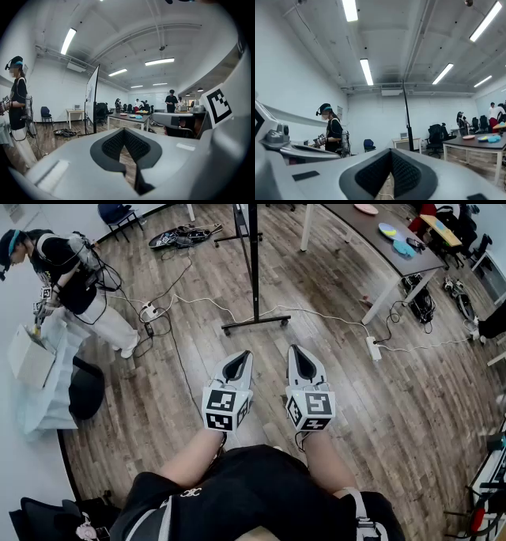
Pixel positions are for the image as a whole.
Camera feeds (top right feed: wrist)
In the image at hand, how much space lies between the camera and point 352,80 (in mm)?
3409

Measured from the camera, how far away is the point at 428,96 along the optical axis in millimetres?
3722

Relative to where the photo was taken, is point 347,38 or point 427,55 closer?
point 347,38

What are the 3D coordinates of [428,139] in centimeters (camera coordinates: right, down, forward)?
(169.5, 144.5, 239.7)

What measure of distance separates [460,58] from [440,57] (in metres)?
0.992

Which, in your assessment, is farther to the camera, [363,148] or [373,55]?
[363,148]

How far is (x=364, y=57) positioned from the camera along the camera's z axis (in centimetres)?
249.9

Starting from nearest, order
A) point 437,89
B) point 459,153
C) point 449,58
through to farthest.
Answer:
point 459,153, point 449,58, point 437,89

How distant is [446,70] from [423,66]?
1.138 metres

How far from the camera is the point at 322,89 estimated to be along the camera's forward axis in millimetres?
2276

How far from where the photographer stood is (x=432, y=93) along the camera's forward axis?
339.8 centimetres

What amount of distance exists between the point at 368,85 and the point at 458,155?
167.59 inches

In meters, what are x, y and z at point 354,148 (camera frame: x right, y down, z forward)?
(-1.200, 2.119, 3.182)

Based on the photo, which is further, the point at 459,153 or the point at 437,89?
the point at 437,89

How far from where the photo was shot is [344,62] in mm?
2494

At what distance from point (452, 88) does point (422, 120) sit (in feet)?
9.334

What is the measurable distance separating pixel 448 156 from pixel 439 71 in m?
3.522

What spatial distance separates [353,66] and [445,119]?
474.6 centimetres

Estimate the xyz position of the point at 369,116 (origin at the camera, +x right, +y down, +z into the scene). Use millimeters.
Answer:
(-525, 768, 3648)

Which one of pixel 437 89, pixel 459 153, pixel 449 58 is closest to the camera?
pixel 459 153

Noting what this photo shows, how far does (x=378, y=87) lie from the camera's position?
11.636 feet

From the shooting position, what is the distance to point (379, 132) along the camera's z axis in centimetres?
337.6

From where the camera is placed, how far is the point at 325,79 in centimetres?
243.9
